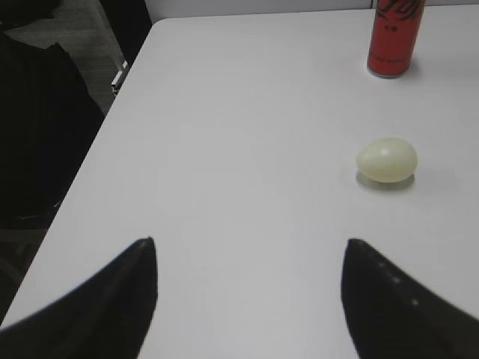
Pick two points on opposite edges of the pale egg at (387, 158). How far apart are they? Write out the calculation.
Physical size ≈ 4.5 cm
Edge pixels: (387, 137), (387, 183)
Size in pixels = 183 - 137 = 46 px
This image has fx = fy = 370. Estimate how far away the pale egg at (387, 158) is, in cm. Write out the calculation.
Distance from the camera = focal length * physical size / size in pixels = 370 * 4.5 / 46 = 36.2 cm
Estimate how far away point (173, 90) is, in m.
0.514
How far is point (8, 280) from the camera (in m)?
1.009
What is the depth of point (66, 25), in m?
2.236
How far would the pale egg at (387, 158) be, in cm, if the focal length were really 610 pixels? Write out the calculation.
Distance from the camera = focal length * physical size / size in pixels = 610 * 4.5 / 46 = 59.7 cm
